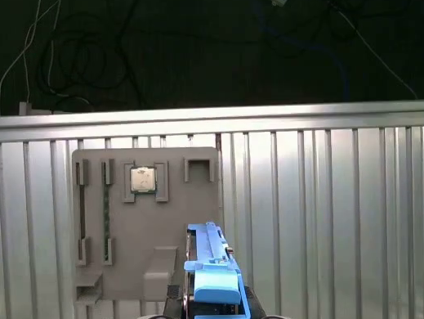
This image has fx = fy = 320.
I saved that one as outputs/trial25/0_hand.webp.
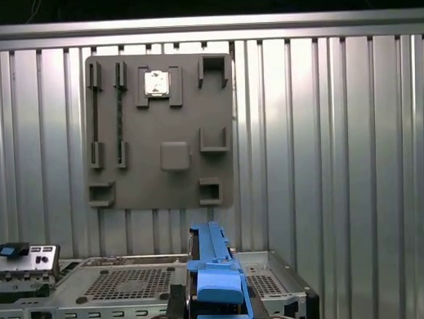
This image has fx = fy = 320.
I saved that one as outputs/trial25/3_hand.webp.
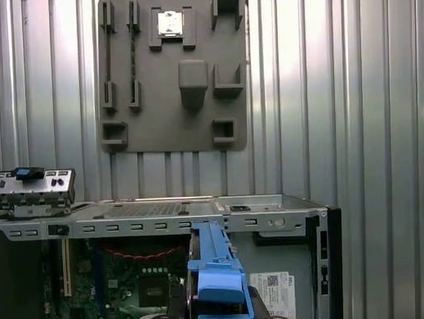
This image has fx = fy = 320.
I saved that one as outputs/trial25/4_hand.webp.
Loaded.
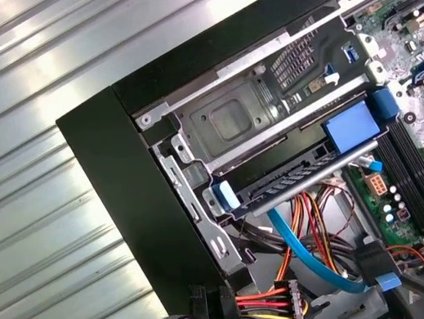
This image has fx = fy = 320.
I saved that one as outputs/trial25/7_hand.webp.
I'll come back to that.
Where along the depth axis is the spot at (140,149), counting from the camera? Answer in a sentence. Along the camera's viewing axis, the spot at (140,149) is 0.168 m out.
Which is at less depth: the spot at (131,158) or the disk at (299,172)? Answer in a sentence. In the comparison between the spot at (131,158) and the disk at (299,172), the closer to the camera is the spot at (131,158).
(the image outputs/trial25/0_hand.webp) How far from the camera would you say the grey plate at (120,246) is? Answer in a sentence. The picture puts the grey plate at (120,246) at a depth of 0.450 m.
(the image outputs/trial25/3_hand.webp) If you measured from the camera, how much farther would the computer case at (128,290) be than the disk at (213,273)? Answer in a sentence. Seen from the camera, the computer case at (128,290) lies further off than the disk at (213,273) by about 0.195 m.
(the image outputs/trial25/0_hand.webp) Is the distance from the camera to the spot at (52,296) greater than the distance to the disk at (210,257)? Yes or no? yes
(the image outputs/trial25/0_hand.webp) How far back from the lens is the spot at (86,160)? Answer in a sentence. From the lens, the spot at (86,160) is about 0.443 m away.
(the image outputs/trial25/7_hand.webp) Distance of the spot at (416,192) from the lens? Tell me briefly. The spot at (416,192) is at a depth of 0.329 m.
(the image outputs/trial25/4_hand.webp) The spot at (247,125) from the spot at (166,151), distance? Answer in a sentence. Measured in 3D, the distance from the spot at (247,125) to the spot at (166,151) is 0.122 m.
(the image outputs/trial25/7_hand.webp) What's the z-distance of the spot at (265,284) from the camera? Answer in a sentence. The camera is separated from the spot at (265,284) by 0.337 m.
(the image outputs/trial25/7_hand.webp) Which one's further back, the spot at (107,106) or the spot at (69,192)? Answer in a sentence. Checking the spot at (107,106) against the spot at (69,192), the farther from the camera turns out to be the spot at (69,192).
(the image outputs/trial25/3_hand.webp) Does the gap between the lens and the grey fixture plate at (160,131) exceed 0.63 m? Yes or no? no
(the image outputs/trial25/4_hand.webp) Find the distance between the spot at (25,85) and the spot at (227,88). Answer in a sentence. The 3D distance between the spot at (25,85) and the spot at (227,88) comes to 0.291 m.
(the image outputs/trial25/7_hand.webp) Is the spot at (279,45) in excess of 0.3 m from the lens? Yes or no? no
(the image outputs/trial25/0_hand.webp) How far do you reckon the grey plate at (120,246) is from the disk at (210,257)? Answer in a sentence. Measured in 3D, the distance from the grey plate at (120,246) to the disk at (210,257) is 0.325 m.
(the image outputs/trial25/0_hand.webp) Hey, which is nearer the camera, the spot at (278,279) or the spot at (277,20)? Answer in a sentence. Of the two, the spot at (278,279) and the spot at (277,20), the one nearest the camera is the spot at (278,279).
